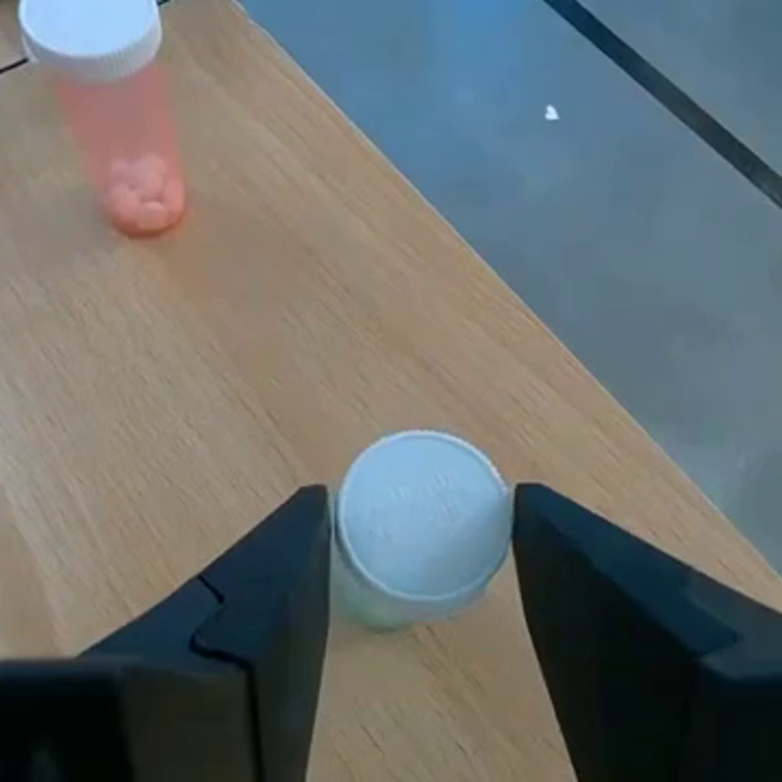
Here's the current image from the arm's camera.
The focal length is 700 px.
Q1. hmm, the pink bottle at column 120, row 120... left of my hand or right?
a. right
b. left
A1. b

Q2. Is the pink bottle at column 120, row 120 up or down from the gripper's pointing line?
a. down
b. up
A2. b

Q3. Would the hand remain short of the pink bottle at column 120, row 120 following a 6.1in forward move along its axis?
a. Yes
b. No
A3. b

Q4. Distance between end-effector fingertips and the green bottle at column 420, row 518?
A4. 1.0cm

